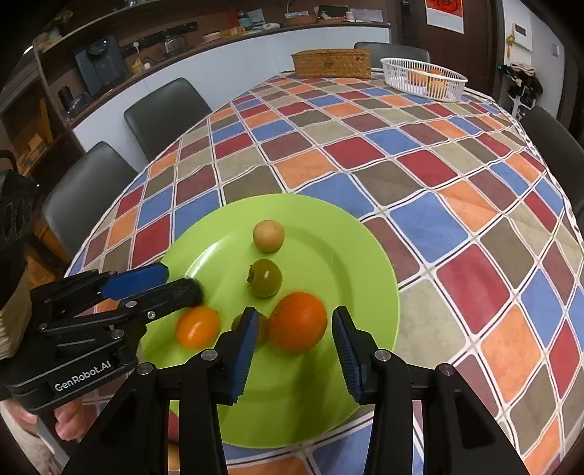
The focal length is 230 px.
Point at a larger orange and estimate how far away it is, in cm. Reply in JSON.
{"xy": [298, 323], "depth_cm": 12.3}
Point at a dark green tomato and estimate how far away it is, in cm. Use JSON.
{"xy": [265, 278], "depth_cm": 16.3}
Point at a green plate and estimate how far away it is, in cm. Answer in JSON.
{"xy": [350, 255], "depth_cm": 17.5}
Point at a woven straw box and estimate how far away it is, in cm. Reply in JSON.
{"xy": [330, 63], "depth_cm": 52.1}
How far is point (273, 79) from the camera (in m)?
0.66
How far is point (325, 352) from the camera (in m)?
0.14
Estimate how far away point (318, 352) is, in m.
0.15
